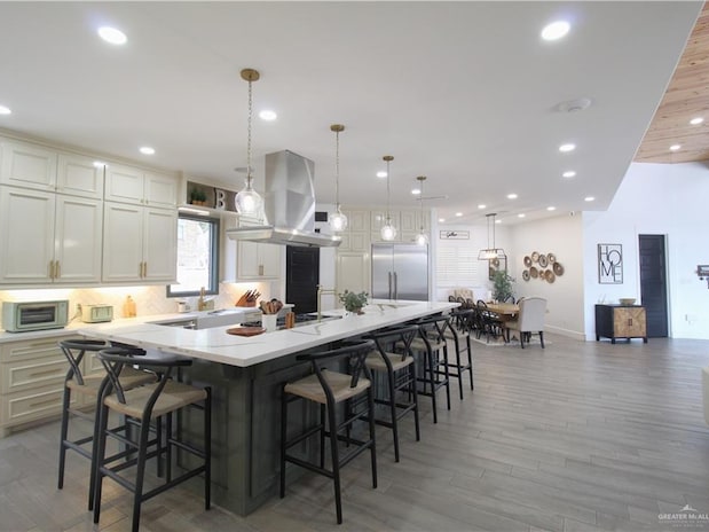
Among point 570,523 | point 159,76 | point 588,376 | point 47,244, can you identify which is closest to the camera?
point 570,523

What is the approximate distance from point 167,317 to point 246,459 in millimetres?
2733

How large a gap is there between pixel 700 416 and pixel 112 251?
613 cm

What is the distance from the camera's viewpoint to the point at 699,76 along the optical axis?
404 centimetres

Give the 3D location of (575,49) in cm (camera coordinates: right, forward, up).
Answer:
(127, 199, 124)

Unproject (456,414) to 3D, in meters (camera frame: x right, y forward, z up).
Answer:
(1.00, 3.39, -1.45)

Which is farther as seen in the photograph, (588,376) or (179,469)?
(588,376)

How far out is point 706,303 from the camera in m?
6.90

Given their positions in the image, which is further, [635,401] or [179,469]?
[635,401]

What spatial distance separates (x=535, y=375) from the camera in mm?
4690

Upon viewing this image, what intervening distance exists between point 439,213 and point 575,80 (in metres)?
5.18

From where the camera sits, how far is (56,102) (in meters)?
2.61

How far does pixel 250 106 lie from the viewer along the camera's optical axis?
8.51ft

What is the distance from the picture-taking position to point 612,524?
6.17 ft

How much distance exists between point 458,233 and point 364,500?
8436 millimetres

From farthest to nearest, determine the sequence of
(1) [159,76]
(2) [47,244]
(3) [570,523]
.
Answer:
1. (2) [47,244]
2. (1) [159,76]
3. (3) [570,523]

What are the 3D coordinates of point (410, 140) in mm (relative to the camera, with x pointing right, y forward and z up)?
(543, 3345, 1211)

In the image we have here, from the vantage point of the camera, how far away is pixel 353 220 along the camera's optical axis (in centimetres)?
638

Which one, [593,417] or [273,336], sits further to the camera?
[593,417]

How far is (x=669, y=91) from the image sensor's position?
4.38m

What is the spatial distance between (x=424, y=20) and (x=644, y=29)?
1201 mm

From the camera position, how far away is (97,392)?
2.01 meters

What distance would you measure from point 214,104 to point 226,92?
0.24 meters
